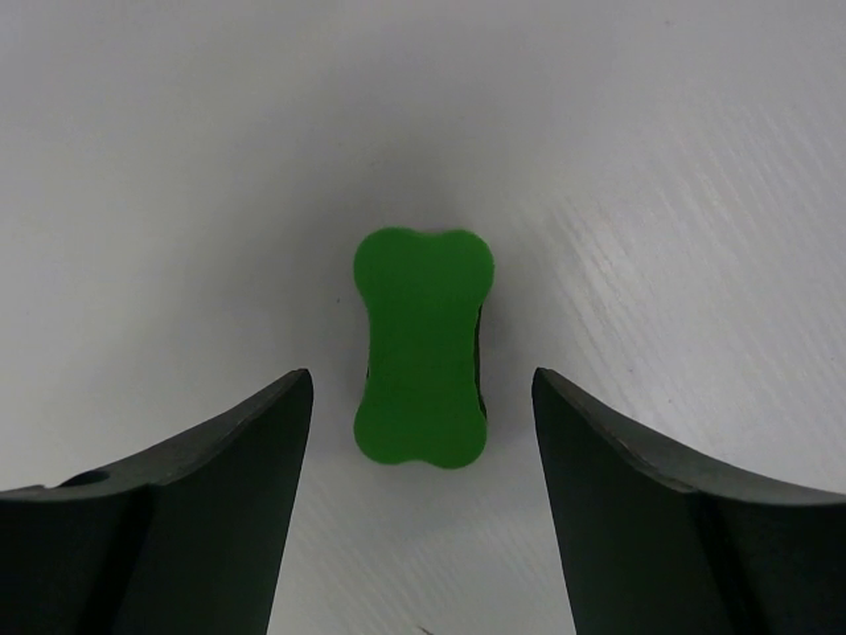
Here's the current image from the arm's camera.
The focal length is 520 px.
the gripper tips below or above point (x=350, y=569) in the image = above
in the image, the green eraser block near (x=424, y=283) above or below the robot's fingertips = above
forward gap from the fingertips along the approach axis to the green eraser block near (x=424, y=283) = 0.023 m
